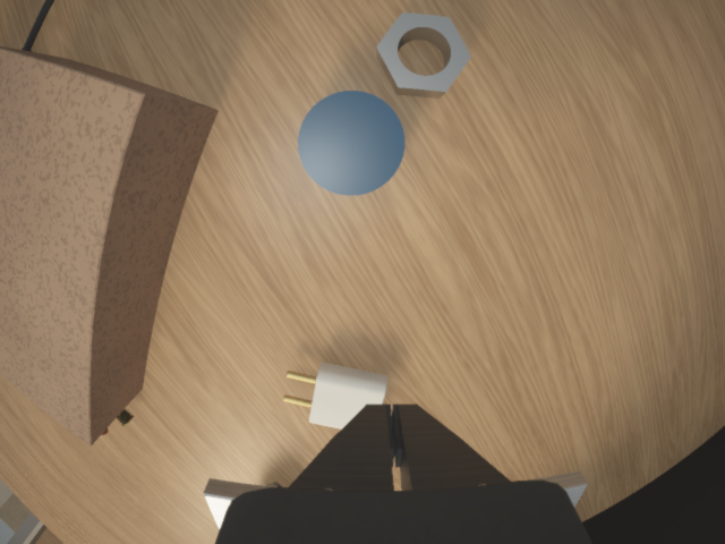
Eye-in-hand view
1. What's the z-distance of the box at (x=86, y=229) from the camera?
The camera is 0.128 m from the box at (x=86, y=229).
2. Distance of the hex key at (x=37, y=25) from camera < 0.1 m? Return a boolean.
False
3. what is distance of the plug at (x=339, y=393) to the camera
It's roughly 0.206 m from the lens.
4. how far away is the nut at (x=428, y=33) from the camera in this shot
Somewhere near 0.152 m.
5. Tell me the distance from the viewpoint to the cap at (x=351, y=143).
It's 0.160 m away.
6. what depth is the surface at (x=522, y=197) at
It's about 0.185 m away.
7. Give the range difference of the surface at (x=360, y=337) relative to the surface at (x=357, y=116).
The surface at (x=360, y=337) is farther by 0.058 m.
